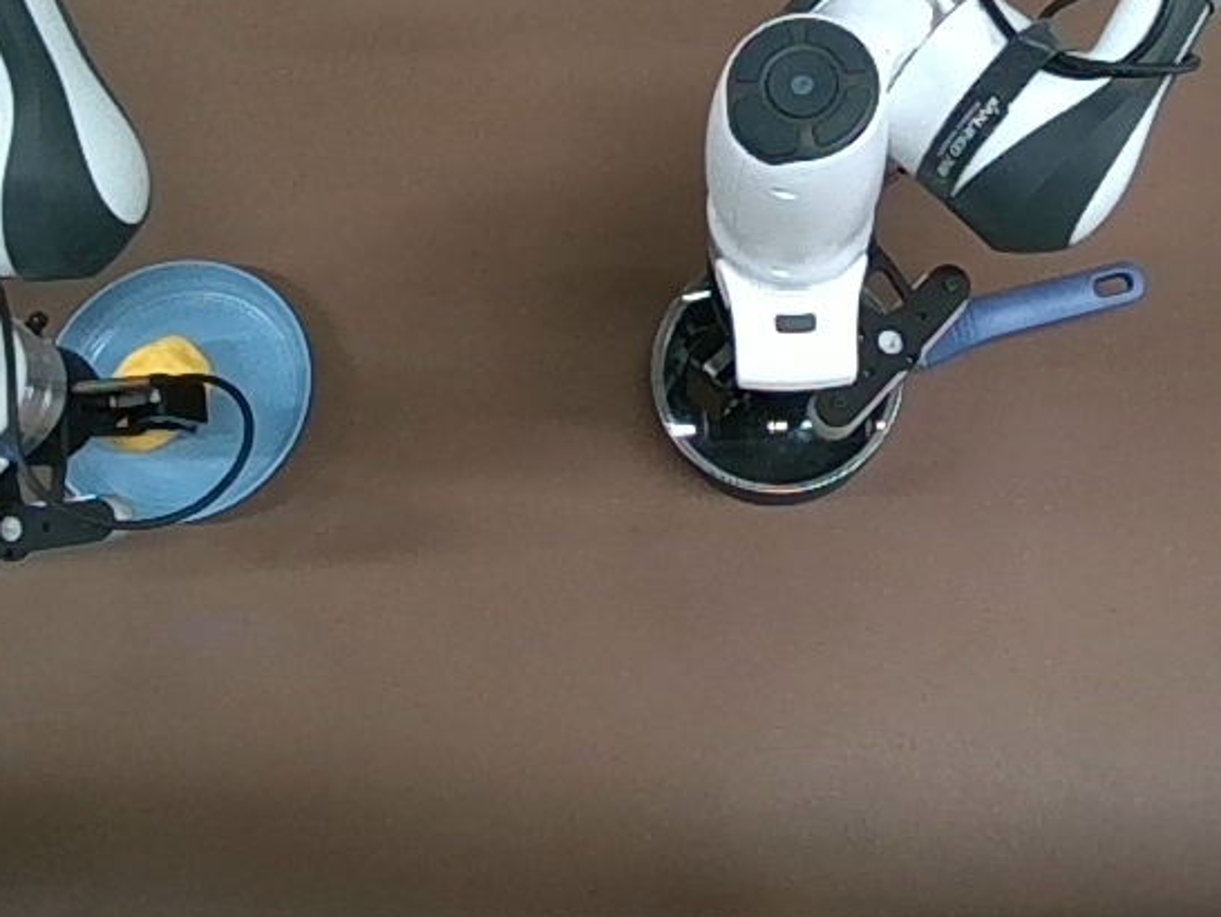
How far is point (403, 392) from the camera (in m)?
1.088
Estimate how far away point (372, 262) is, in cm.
112.1
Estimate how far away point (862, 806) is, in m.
0.994
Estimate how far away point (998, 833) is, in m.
0.987
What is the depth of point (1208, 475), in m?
1.064
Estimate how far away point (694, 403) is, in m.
1.079
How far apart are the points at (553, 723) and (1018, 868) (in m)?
0.330
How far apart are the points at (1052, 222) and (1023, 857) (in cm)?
51.0
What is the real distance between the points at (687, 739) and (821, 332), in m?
0.387
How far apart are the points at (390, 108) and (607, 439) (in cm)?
32.5
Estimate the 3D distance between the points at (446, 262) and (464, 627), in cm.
27.7
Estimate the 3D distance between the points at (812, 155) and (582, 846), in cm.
56.8
